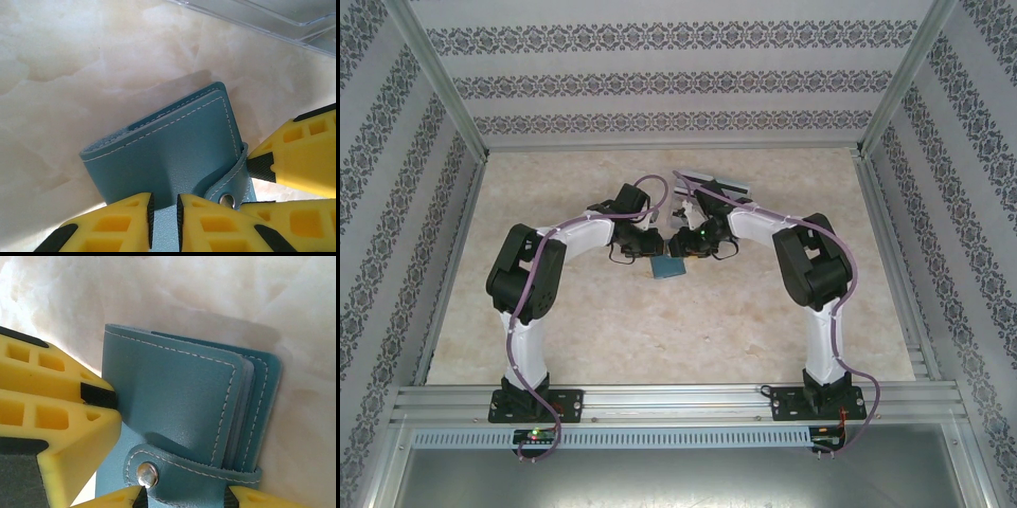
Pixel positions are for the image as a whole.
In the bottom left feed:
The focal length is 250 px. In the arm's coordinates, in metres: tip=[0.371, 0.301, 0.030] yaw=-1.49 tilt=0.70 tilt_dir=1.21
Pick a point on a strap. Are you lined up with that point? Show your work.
Strap: pixel (190, 477)
Where the gripper would land if lowered vertically: (188, 496)
Gap right in the image ≈ 0.002 m
Gap up in the image ≈ 0.008 m
Image right, in the arm's axes = (cos(yaw), sin(yaw)) = (cos(-1.49), sin(-1.49)) = (0.081, -0.997)
Image up, in the arm's axes = (-sin(yaw), cos(yaw)) = (0.997, 0.081)
Move = gap right × image right + gap up × image up = 0.002 × (0.081, -0.997) + 0.008 × (0.997, 0.081) = (0.008, -0.001) m
Goal = tip + move = (0.371, 0.301) + (0.008, -0.001) = (0.379, 0.300) m
Distance to move = √(0.008² + (-0.001)²) = 0.008 m
Lined up (within 0.02 m)? 0.008 < 0.02, so yes
